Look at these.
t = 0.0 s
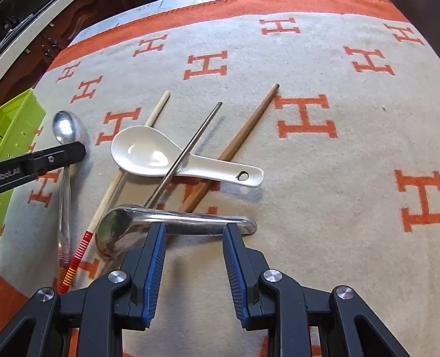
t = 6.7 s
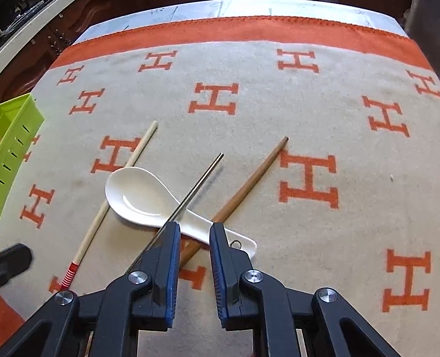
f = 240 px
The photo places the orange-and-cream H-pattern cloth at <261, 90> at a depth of 229 mm.
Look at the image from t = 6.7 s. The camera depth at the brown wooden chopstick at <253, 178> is 182 mm.
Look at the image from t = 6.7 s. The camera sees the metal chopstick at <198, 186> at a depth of 187 mm.
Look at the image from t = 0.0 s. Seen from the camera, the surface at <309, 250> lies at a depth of 136 mm.
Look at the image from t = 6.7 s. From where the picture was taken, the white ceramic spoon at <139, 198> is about 179 mm away.
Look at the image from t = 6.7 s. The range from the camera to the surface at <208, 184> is 189 mm.
